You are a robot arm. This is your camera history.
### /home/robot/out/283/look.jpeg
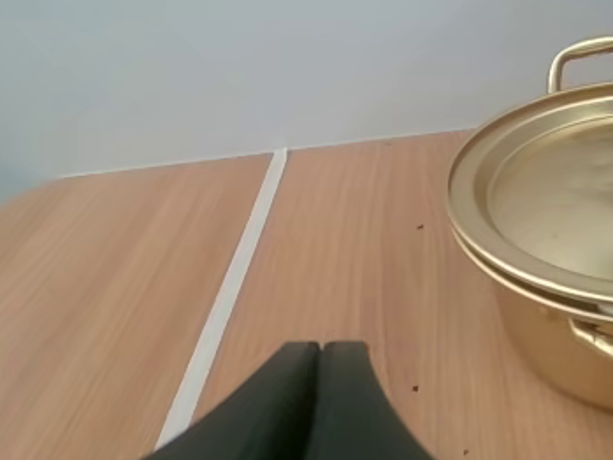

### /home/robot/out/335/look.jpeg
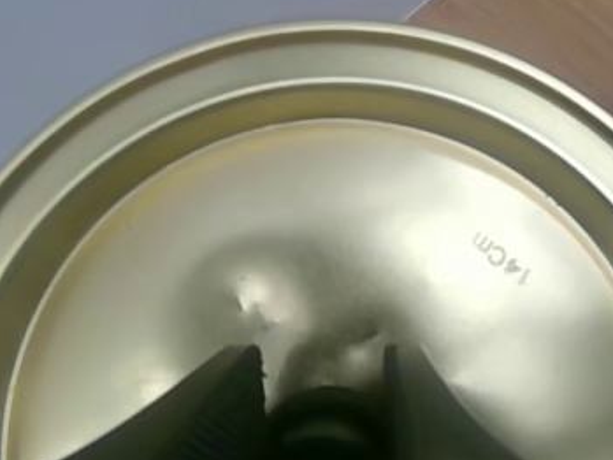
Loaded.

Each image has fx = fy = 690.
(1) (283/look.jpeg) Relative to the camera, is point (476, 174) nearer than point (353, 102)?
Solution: Yes
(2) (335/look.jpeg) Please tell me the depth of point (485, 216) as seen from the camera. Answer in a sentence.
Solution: Seen from the camera, point (485, 216) lies at a depth of 0.142 m.
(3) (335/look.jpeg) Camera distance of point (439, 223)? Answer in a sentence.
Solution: The depth of point (439, 223) is 0.143 m.
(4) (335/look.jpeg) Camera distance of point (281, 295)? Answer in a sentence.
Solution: The image puts point (281, 295) at a depth of 0.148 m.
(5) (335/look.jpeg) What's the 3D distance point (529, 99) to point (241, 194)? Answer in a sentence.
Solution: The estimated distance from point (241, 194) to point (529, 99) is 0.065 m.
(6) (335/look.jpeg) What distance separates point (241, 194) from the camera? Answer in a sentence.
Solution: Point (241, 194) has a depth from the camera of 0.151 m.
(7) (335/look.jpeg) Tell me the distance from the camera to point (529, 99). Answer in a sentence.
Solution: From where the picture was taken, point (529, 99) is about 0.138 m away.
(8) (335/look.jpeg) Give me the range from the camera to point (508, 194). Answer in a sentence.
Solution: The camera is separated from point (508, 194) by 0.141 m.
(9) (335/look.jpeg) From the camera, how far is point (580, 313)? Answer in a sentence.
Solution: The camera sees point (580, 313) at a depth of 0.137 m.
